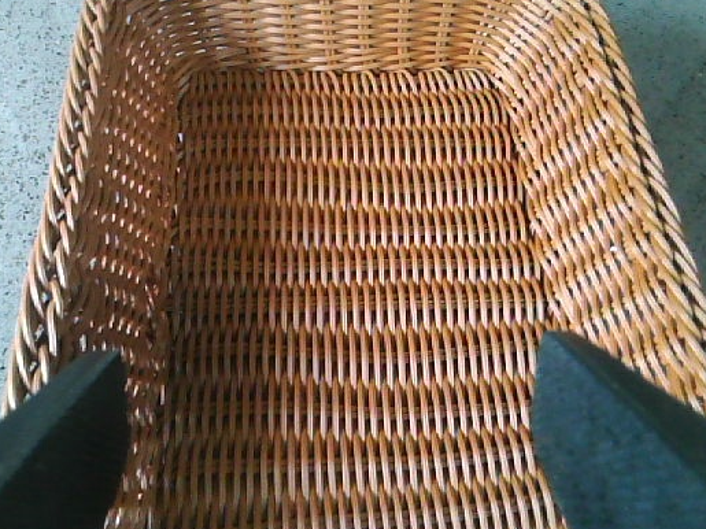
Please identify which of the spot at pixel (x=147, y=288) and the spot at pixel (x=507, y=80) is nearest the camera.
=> the spot at pixel (x=147, y=288)
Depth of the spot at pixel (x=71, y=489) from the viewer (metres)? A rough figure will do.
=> about 0.09 m
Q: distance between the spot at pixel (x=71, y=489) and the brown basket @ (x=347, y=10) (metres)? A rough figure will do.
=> about 0.30 m
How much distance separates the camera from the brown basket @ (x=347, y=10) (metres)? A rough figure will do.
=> about 0.34 m
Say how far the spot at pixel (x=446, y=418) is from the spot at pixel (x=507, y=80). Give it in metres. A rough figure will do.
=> about 0.18 m
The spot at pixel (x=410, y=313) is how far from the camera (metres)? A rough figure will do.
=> about 0.31 m
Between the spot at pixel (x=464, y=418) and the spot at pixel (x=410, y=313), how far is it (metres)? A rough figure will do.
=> about 0.05 m
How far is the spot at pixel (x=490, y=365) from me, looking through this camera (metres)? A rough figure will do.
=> about 0.30 m
